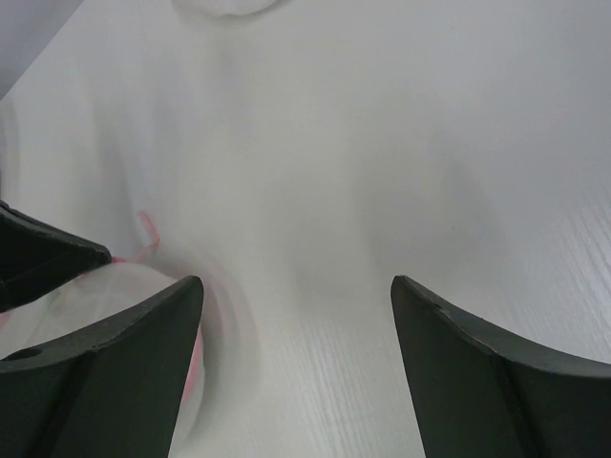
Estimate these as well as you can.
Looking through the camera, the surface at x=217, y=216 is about 32 cm away.
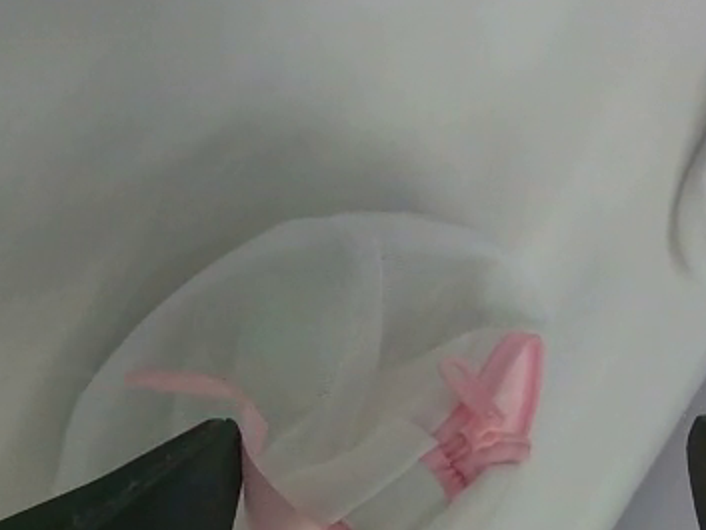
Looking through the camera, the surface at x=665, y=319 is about 55 cm away.
